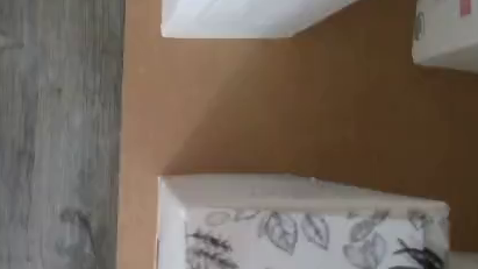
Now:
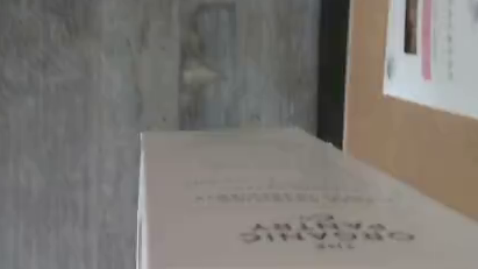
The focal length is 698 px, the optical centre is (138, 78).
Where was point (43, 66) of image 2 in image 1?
out of view
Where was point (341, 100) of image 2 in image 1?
hidden
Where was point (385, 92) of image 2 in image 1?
[163, 30]
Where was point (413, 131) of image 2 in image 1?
[199, 76]
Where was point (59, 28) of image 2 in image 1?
out of view
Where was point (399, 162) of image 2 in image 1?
[184, 113]
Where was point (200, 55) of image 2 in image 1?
out of view
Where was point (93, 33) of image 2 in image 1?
out of view
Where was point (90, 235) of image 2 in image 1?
out of view
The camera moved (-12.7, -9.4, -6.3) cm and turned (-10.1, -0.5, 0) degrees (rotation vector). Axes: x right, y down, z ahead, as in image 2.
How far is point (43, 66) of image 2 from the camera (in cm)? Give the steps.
Match in image 1: out of view, so can't triangulate
Estimated depth ~ 47.1 cm
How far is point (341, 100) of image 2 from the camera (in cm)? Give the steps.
Match in image 1: hidden, so can't triangulate
Estimated depth ~ 47.5 cm
